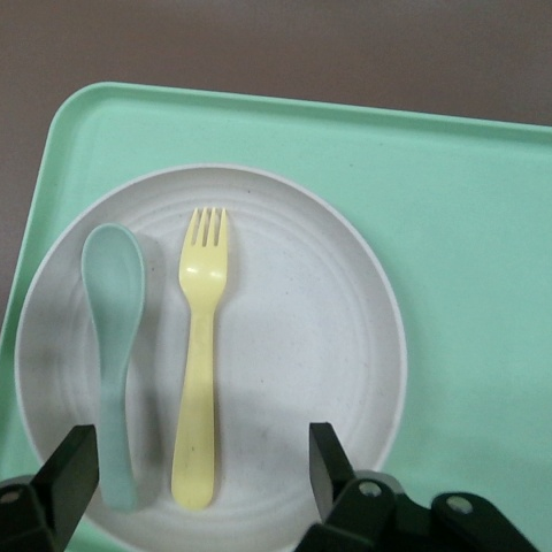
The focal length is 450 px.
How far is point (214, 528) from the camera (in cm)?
22.2
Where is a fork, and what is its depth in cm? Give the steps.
Location: (202, 265)
Edges: (188, 508), (206, 209)
Apparent span = sqrt((206 - 188)^2 + (508 - 209)^2) = 300 px
True span ≈ 15.2 cm
Depth = focal length * true span / apparent span = 450 * 15.2 / 300 = 22.8 cm
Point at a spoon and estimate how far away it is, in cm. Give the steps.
Location: (113, 273)
Edges: (113, 224), (113, 507)
Apparent span = 507 - 224 = 283 px
True span ≈ 13.8 cm
Depth = focal length * true span / apparent span = 450 * 13.8 / 283 = 21.9 cm
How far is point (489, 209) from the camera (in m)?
0.226
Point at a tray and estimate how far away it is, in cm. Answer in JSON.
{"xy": [474, 212], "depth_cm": 22.7}
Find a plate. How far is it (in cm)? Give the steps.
Location: (311, 350)
Edges: (15, 358), (405, 358)
Apparent span = 405 - 15 = 390 px
True span ≈ 18.9 cm
Depth = focal length * true span / apparent span = 450 * 18.9 / 390 = 21.8 cm
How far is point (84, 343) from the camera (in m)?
0.233
